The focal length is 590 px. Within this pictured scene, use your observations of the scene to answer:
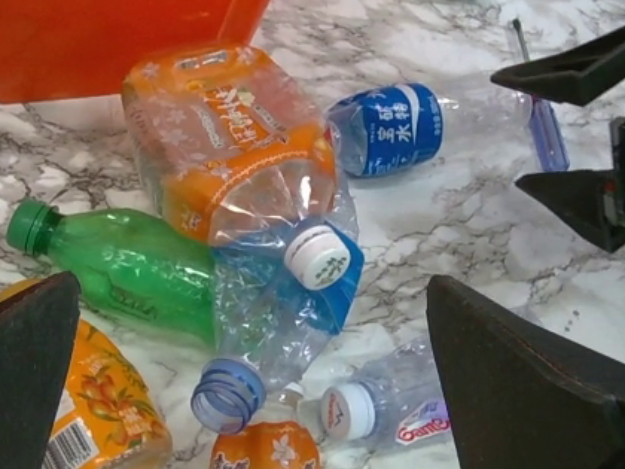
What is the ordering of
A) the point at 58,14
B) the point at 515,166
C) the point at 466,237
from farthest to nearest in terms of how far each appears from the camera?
the point at 515,166 > the point at 466,237 > the point at 58,14

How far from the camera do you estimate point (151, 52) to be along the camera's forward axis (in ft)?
1.239

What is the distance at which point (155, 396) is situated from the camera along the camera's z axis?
34.1cm

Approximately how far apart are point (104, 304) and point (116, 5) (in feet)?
0.591

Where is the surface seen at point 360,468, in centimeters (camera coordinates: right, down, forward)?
(3.0, 14.5, 36.8)

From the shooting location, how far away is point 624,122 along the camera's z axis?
1.100 ft

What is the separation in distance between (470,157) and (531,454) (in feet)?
1.505

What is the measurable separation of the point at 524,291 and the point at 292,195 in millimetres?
255

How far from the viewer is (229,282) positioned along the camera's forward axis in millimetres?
317

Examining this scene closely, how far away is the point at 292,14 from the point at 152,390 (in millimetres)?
357

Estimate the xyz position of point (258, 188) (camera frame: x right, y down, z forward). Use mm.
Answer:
(-29, -24, 306)

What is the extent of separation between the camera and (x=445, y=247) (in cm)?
47.0

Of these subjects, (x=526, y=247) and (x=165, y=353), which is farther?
(x=526, y=247)

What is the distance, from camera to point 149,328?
35.7cm

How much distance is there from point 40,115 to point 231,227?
18.7 centimetres

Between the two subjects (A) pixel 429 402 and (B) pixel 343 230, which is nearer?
(B) pixel 343 230

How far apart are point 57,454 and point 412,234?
30.1cm

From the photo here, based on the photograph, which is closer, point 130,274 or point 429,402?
point 130,274

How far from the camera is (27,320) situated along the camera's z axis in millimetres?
116

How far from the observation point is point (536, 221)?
52.0 centimetres

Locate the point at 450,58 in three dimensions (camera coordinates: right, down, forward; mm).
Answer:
(136, -174, 580)

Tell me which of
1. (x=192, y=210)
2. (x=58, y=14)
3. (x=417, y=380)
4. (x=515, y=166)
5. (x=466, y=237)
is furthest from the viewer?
(x=515, y=166)

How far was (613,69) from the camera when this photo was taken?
0.334 m
